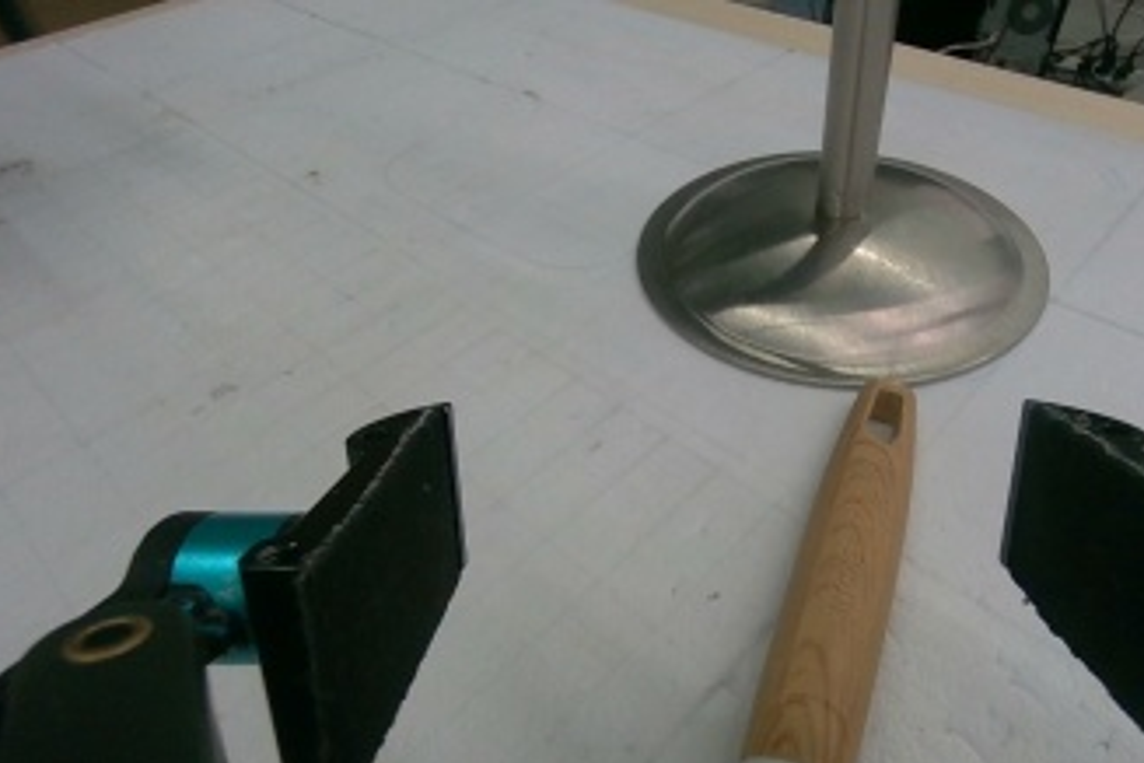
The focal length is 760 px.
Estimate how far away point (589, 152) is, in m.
0.349
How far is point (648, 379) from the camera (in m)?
0.239
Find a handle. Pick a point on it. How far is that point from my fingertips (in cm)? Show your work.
Where the fingertips would meet: pixel (713, 464), depth ≈ 11.2 cm
Handle: pixel (841, 593), depth ≈ 16.2 cm
Forward = object depth − fingertip depth = 16.2 − 11.2 = 5.0 cm
Right of the fingertips ≈ 3.1 cm
Down from the fingertips ≈ 3.1 cm
Total distance = √(forward² + right² + down²) = √(5.0² + 3.1² + 3.1²) = 6.6 cm
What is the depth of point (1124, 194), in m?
0.301
